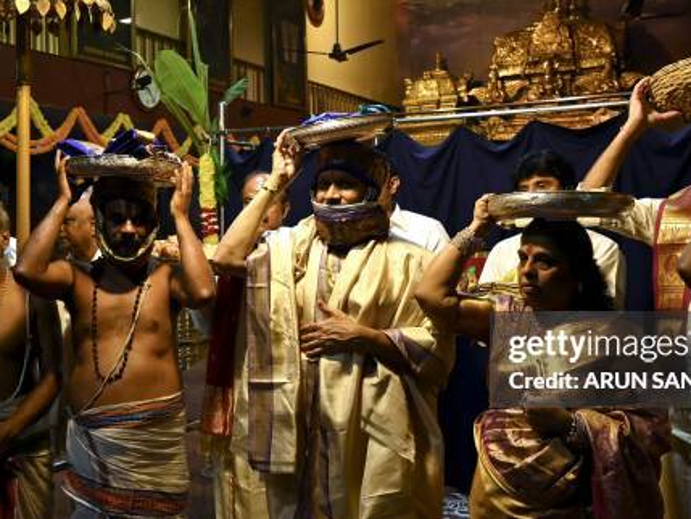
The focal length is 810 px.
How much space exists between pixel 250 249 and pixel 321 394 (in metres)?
0.55

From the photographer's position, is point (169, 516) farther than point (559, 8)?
No

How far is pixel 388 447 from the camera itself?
2.42 meters

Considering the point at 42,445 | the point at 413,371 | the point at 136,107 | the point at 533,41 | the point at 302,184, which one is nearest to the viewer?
the point at 413,371

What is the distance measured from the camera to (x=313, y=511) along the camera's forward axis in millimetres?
2516

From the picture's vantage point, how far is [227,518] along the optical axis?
281 centimetres

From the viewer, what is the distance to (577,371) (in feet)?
6.25

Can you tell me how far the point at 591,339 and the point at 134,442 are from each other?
1582mm

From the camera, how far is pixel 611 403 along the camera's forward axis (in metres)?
1.89

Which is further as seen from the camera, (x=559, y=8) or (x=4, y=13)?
(x=559, y=8)

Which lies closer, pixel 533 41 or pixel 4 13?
pixel 4 13

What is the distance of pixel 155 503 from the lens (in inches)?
108

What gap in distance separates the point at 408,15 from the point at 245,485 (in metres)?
12.0

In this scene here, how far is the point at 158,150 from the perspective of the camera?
2.85 metres

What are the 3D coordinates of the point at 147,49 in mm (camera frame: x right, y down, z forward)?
(-2390, -2546, 9979)

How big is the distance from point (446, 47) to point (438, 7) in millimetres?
682

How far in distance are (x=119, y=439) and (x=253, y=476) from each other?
453mm

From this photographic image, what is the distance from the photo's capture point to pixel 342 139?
262 centimetres

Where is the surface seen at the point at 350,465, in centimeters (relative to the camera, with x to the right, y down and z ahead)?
(2, 63, 249)

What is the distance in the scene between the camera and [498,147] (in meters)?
4.65

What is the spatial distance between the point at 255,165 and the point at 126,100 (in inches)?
175

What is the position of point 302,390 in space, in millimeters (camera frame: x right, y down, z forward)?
(-137, 417, 2597)

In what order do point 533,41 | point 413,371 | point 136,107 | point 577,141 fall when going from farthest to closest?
point 533,41, point 136,107, point 577,141, point 413,371
